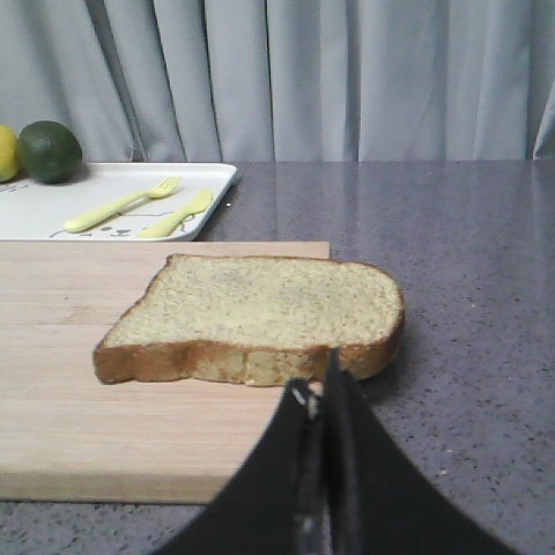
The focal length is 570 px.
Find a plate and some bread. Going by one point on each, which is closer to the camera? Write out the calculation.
Plate: pixel (22, 208), depth ~ 56.5 cm
Bread: pixel (253, 320), depth ~ 28.1 cm
Depths: 28.1 < 56.5
Answer: bread
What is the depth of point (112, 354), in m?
0.260
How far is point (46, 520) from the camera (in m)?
0.213
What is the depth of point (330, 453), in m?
0.095
